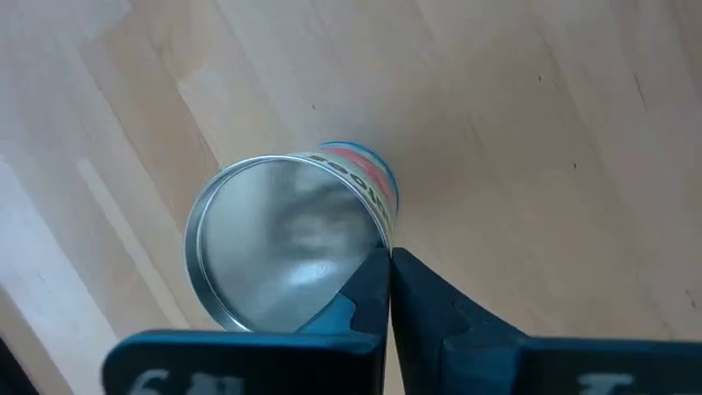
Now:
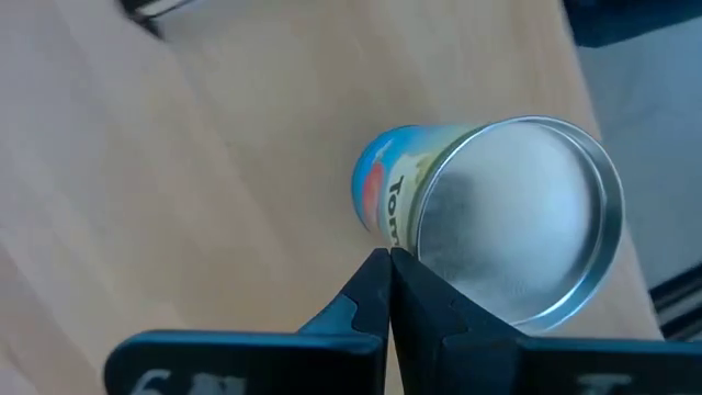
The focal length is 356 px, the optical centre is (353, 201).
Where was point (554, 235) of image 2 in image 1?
out of view
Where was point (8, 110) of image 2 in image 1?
[296, 74]
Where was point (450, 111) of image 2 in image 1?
out of view
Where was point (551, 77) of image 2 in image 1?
out of view
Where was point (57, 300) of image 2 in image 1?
hidden
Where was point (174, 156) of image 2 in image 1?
[533, 130]
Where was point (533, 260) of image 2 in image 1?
out of view
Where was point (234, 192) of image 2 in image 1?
[634, 191]
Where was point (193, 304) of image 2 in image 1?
hidden
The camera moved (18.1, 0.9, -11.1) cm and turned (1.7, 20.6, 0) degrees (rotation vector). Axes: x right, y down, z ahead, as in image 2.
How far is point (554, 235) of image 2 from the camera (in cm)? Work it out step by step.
Match in image 1: out of view, so can't triangulate
Depth by eye ≈ 13.8 cm
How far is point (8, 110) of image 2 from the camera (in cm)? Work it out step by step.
Match in image 1: (296, 74)
Lens distortion: small
Corrected for the turn = (296, 74) rotated by (-1.7, -20.6, 0) degrees = (152, 70)
Parallax in x = 152 − 8 = 144 px
Pixels from centre = 152 − 353 = -201 px
Depth = (focal length × move right − pixels from centre × move ahead) ÷ parallax = (356 × 18.1 − (-201) × (-11.1)) ÷ 144 = (6443.6 − 2231.1) ÷ 144 = 4212.5 ÷ 144 = 29.3 cm
